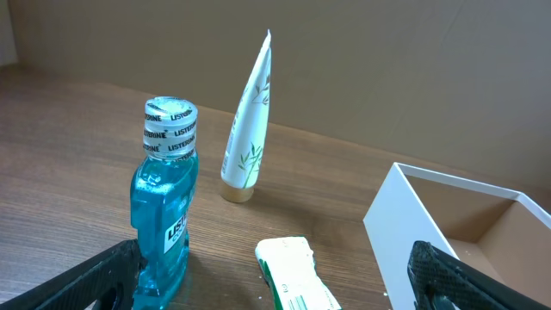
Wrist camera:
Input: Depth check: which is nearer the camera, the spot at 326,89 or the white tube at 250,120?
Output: white tube at 250,120
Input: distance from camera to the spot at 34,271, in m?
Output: 0.236
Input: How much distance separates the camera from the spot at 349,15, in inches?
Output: 19.9
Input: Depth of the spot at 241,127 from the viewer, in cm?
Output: 32.0
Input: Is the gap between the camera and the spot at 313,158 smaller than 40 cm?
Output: no
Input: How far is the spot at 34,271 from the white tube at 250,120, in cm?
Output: 23.8
